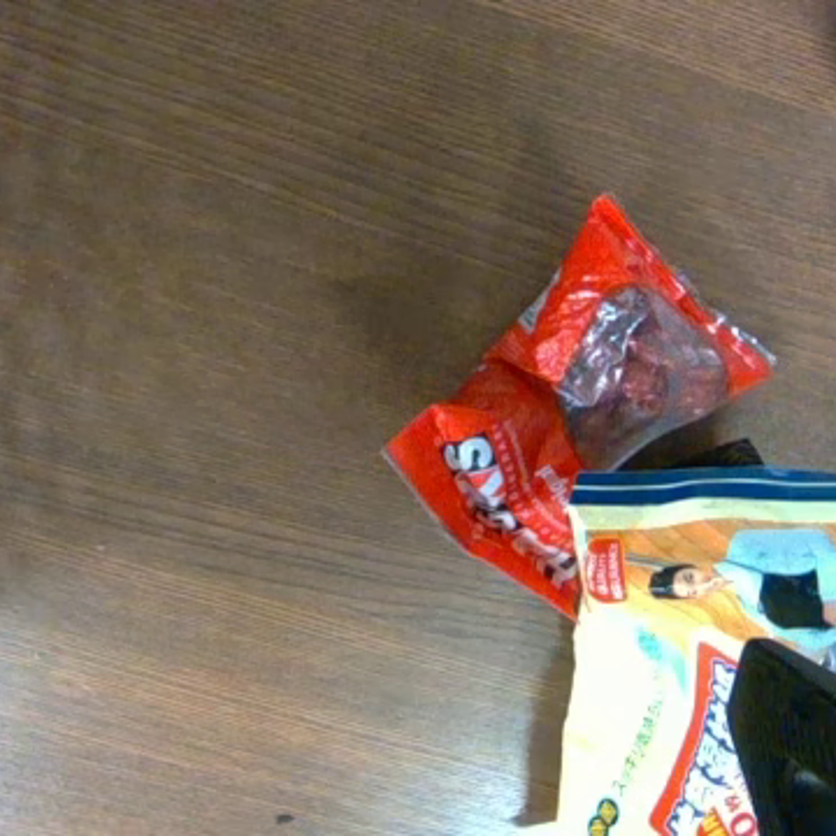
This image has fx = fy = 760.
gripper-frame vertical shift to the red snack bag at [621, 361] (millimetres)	42 down
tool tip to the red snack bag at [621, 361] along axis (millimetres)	217
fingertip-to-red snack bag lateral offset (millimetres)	104 right
